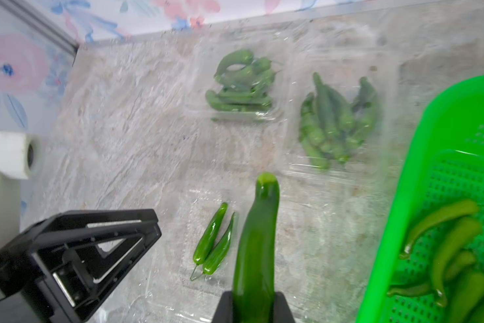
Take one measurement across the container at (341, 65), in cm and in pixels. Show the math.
Actual size ≈ 21.0 cm
Opposite edges: (328, 178), (349, 48)
Apparent size = √((349 - 328)² + (178 - 48)²) = 132 px
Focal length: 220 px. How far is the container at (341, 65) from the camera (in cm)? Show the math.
Distance from the camera = focal length · actual size / apparent size = 220 · 21.0 / 132 = 35.0 cm
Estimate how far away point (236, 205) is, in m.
0.368
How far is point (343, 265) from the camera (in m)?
0.302
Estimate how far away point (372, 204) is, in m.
0.308
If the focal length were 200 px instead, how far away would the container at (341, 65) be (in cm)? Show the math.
Distance from the camera = focal length · actual size / apparent size = 200 · 21.0 / 132 = 31.8 cm
